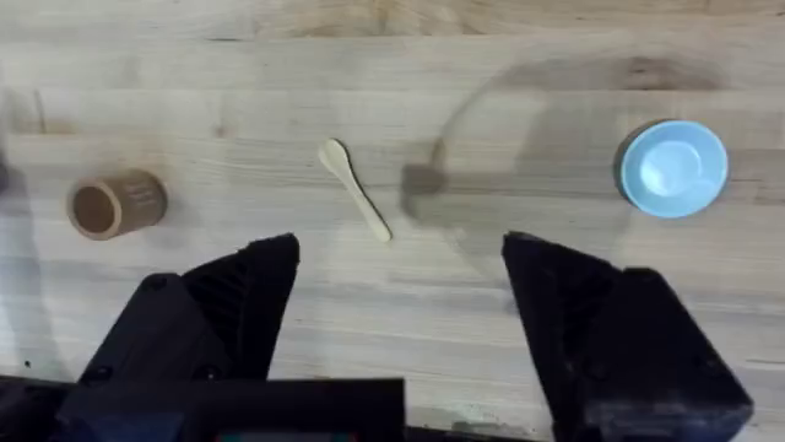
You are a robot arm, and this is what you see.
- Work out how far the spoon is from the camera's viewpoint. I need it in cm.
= 42.0
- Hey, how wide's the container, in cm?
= 5.5
